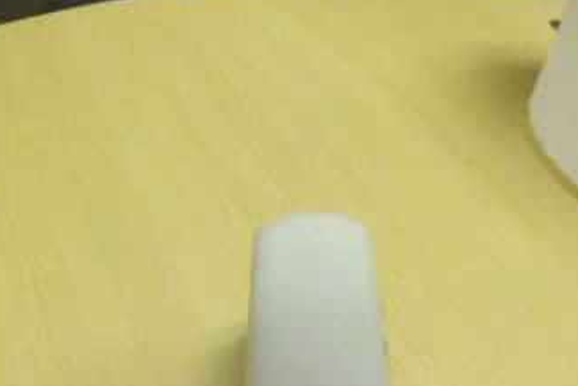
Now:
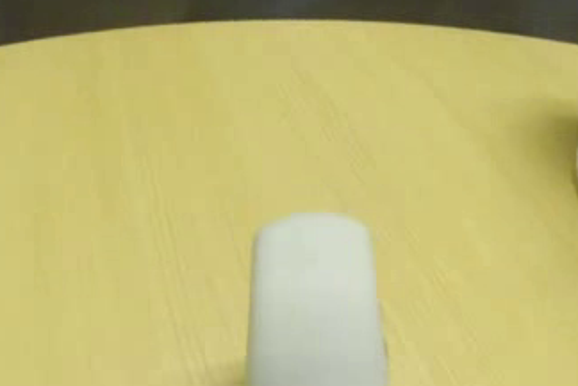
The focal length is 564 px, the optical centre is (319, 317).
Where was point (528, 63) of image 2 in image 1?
[455, 10]
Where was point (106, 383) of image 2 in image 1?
out of view
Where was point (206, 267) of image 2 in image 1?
[98, 340]
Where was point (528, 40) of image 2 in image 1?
out of view
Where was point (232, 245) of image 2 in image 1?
[129, 302]
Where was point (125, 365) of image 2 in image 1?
out of view
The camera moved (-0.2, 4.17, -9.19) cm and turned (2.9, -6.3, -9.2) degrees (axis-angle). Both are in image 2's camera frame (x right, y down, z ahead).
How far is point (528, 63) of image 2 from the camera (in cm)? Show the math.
Match in image 1: (455, 10)
Lens distortion: too large to triangulate
Depth by eye: about 58.2 cm
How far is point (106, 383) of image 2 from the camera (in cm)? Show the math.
Match in image 1: out of view, so can't triangulate
Depth by eye: about 26.1 cm
